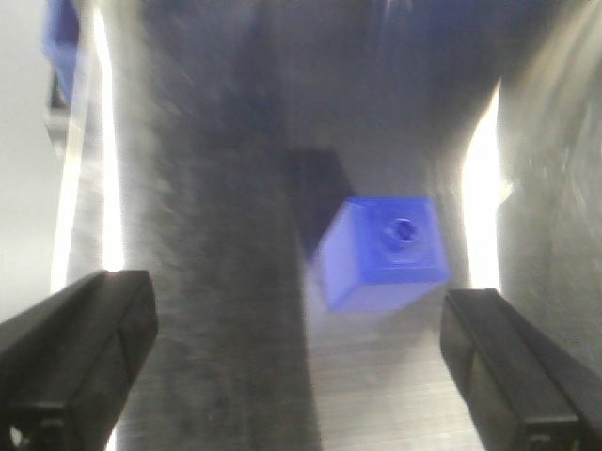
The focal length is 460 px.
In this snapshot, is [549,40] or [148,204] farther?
[549,40]

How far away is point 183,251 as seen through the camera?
0.270 metres

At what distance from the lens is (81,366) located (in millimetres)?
81

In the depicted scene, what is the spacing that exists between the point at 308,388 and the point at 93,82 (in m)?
0.236

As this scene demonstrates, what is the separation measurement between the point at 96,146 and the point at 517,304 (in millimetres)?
280

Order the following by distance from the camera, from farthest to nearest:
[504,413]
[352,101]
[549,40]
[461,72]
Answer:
1. [549,40]
2. [461,72]
3. [352,101]
4. [504,413]

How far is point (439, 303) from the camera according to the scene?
0.935ft

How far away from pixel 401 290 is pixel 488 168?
157 millimetres

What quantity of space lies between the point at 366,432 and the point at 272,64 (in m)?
0.249

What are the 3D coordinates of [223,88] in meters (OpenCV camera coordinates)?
(-0.048, -0.082, 0.325)

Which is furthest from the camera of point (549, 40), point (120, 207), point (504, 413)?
point (549, 40)

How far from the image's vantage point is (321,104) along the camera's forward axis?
334mm

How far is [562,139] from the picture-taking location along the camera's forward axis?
0.361m

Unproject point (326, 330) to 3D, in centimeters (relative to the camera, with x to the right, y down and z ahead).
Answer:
(2.0, 7.1, 26.4)

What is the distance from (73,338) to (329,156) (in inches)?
9.63

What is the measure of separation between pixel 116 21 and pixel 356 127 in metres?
0.188

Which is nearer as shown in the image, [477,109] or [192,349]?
[192,349]

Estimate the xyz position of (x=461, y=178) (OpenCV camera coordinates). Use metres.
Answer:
(0.118, -0.019, 0.326)

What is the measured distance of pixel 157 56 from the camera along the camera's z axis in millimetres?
326

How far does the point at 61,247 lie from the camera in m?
0.266

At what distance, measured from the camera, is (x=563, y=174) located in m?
0.346

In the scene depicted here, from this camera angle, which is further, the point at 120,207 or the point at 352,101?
the point at 352,101

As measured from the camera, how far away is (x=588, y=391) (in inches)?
2.96
